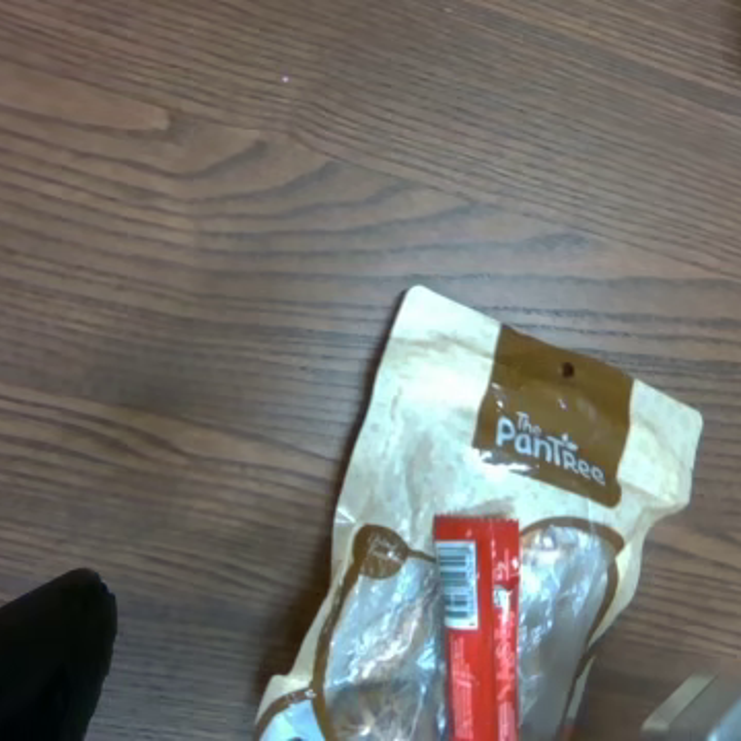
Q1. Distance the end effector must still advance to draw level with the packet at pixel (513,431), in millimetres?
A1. 171

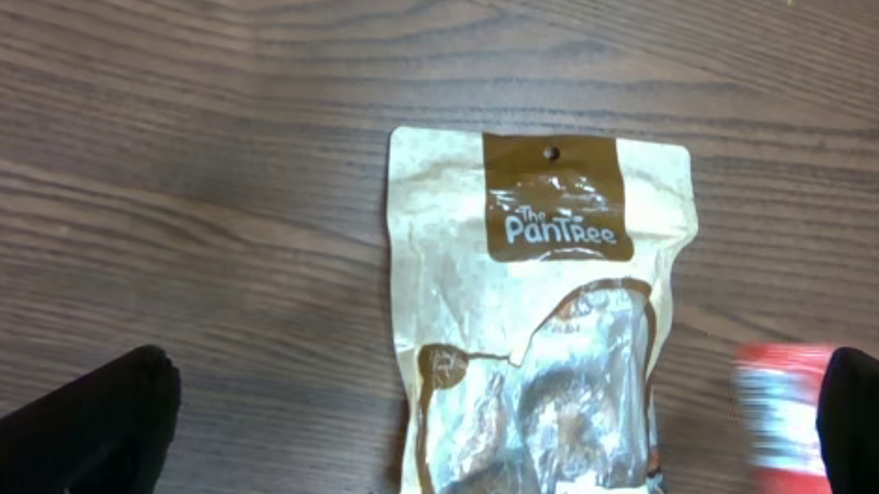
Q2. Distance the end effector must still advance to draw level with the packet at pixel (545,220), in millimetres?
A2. 180

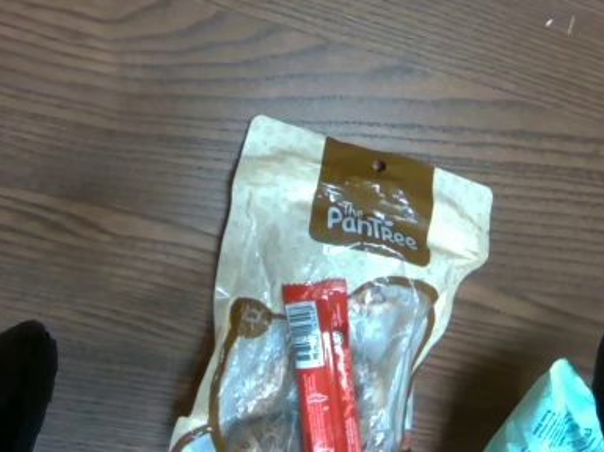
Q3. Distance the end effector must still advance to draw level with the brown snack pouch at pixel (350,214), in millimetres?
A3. 164

